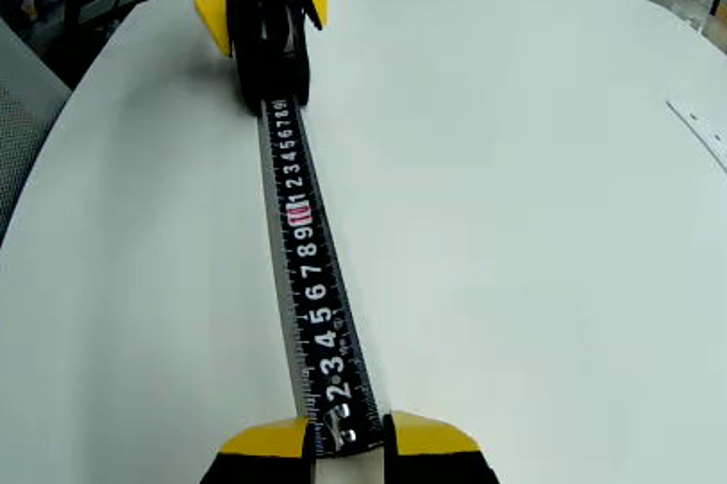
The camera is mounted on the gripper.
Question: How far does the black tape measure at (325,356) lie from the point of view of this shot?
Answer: Roughly 13.1 cm from the viewpoint.

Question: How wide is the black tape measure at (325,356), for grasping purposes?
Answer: I'd put it at 2.6 cm.

